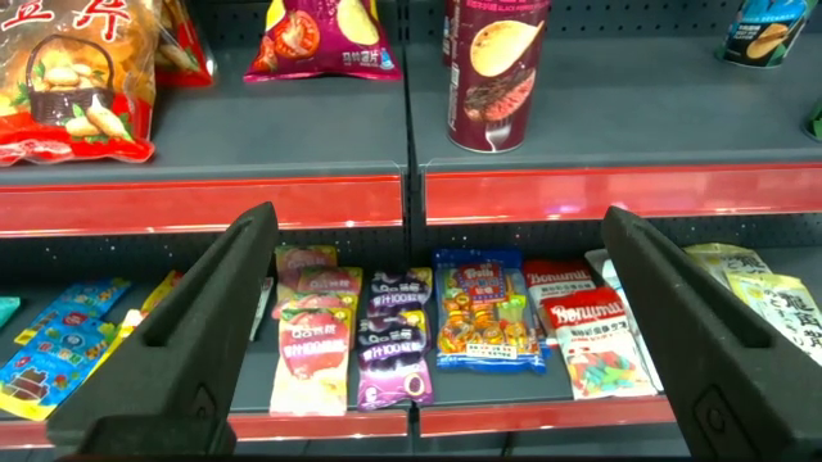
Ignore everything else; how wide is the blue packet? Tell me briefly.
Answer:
Just about 155 mm.
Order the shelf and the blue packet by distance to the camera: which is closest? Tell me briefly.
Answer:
The shelf is in front.
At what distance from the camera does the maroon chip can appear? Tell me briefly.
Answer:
I'd say 298 mm.
